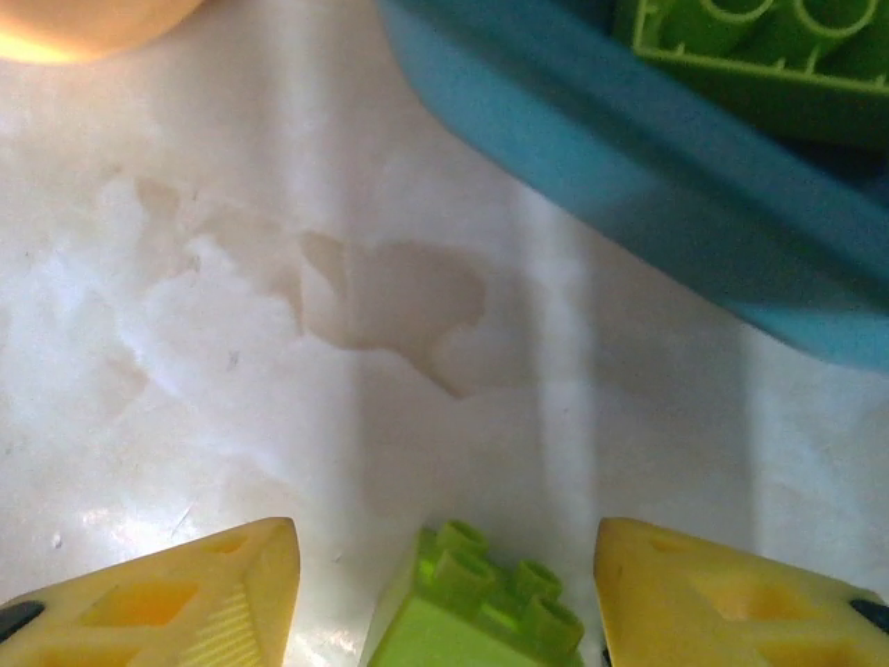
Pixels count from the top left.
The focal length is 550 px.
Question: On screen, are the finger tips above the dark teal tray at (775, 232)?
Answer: No.

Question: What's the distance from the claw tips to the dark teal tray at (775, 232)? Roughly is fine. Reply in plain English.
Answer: It's 3 inches.

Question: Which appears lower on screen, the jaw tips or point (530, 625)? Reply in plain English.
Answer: Point (530, 625) is lower in the image.

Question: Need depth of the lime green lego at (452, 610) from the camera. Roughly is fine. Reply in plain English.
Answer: Somewhere near 3 inches.

